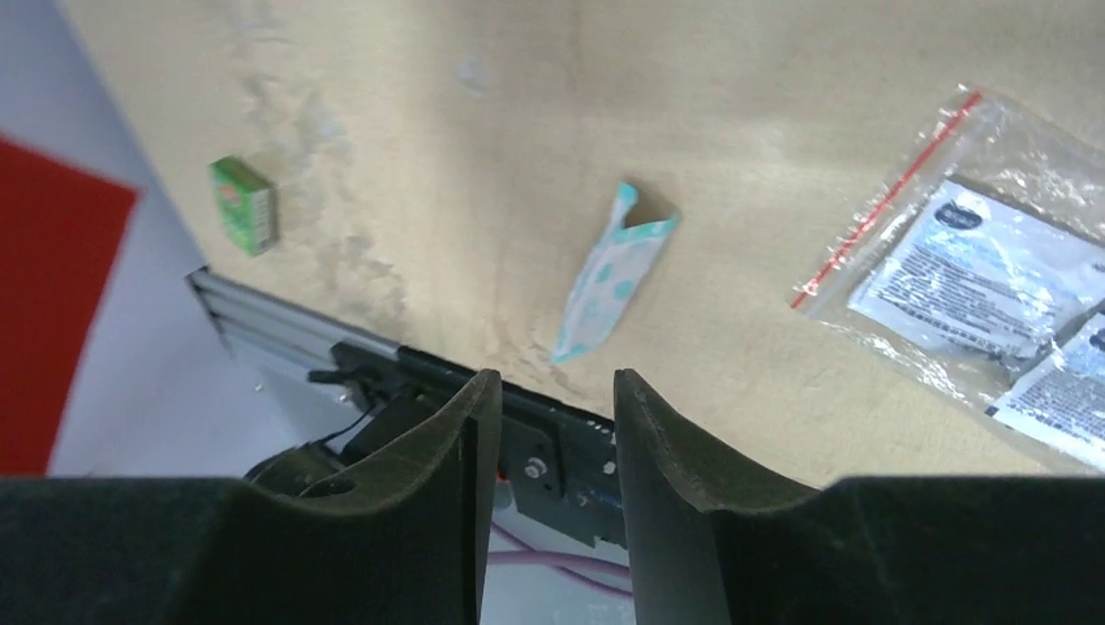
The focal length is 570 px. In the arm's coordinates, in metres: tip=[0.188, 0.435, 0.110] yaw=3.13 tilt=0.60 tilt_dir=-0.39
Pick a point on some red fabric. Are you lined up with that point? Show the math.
Red fabric: at (59, 302)
Going straight down, the gripper lands at: (697, 223)
Error right in the image ≈ -0.133 m
Error up in the image ≈ 0.009 m (measured in the arm's xy plane; from this camera angle, the point appears below the landing spot)
Image right, in the arm's axes = (cos(yaw), sin(yaw)) = (cos(3.13), sin(3.13)) = (-1.000, 0.012)
Image up, in the arm's axes = (-sin(yaw), cos(yaw)) = (-0.012, -1.000)
Move = error right × image right + error up × image up = -0.133 × (-1.000, 0.012) + 0.009 × (-0.012, -1.000) = (0.133, -0.011) m
Goal = tip + move = (0.188, 0.435) + (0.133, -0.011) = (0.321, 0.424) m
Distance to move = √(0.133² + (-0.011)²) = 0.133 m
Lined up (within 0.02 m)? 0.133 ≥ 0.02, so no
